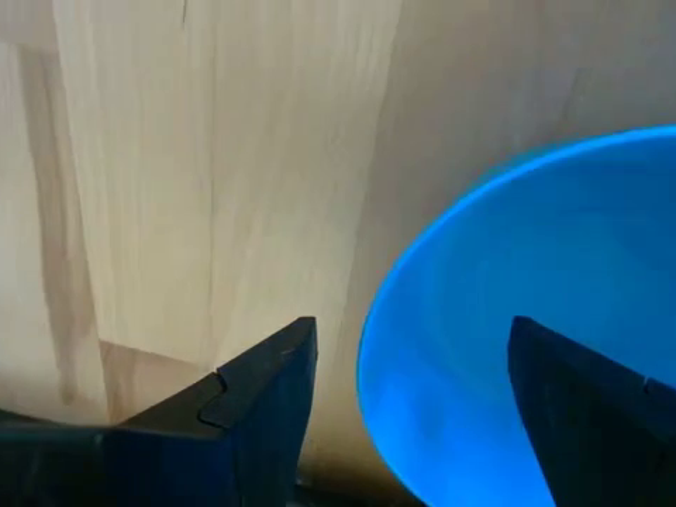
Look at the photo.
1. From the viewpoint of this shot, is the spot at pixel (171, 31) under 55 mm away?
no
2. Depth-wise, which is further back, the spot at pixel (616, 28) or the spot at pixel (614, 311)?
spot at pixel (614, 311)
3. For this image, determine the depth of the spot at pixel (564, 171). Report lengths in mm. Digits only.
118
